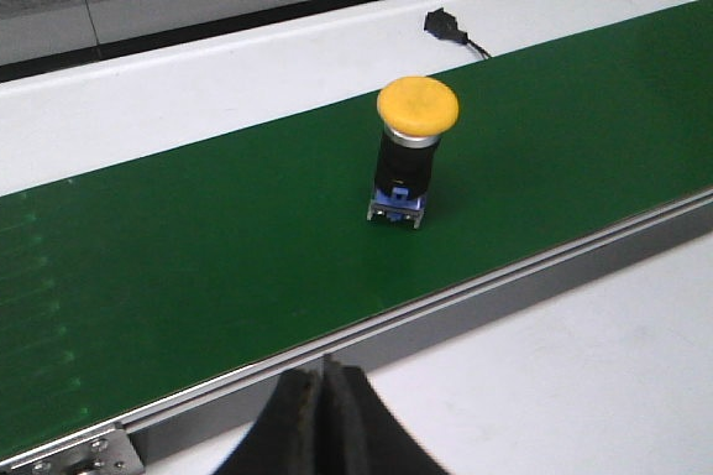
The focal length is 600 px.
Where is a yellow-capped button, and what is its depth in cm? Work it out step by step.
Location: (418, 105)
Edges: (377, 106), (459, 106)
Size in pixels = 459 − 377 = 82 px
Real size ≈ 3.6 cm
Depth = focal length × real size / size in pixels = 600 × 3.6 / 82 = 26.3 cm
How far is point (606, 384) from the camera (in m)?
0.363
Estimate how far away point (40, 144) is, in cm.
44.9
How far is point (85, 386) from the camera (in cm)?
27.7
